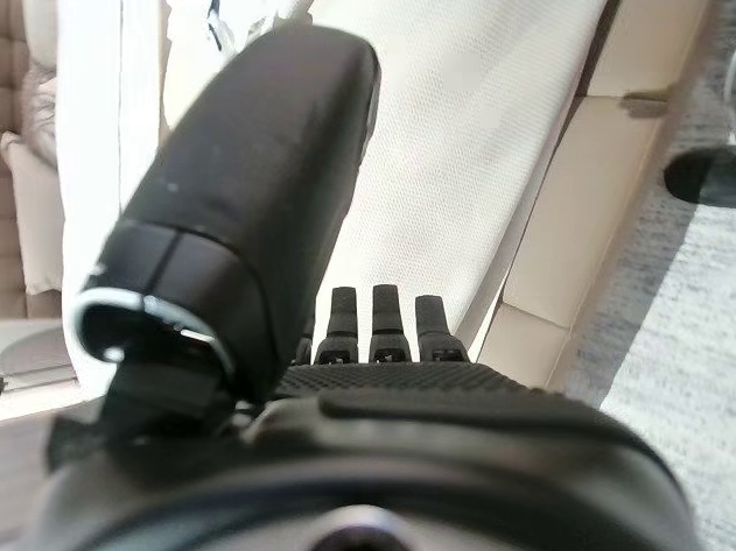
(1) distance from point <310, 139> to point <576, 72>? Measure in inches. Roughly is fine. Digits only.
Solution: 16
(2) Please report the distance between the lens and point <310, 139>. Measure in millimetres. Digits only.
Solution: 63
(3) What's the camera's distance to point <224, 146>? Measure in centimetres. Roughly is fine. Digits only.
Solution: 6
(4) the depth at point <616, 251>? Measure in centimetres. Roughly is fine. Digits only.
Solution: 46
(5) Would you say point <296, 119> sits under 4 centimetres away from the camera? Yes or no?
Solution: no
